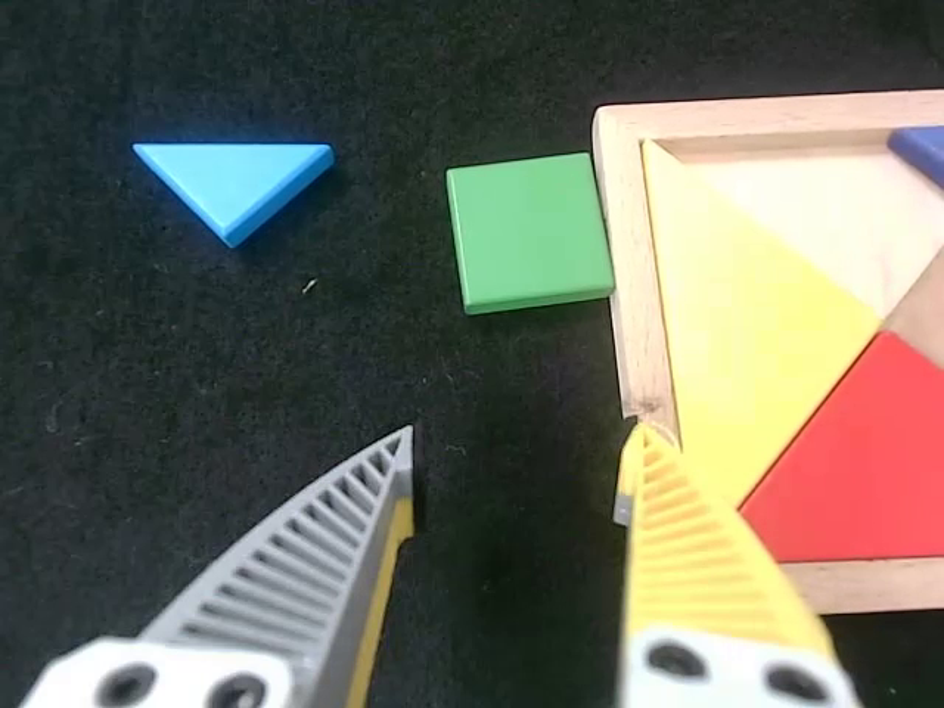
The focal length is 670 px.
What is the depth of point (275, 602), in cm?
8.7
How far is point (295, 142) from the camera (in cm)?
17.0
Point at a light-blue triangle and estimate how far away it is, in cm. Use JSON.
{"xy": [233, 180], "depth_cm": 15.9}
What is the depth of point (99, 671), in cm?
7.1
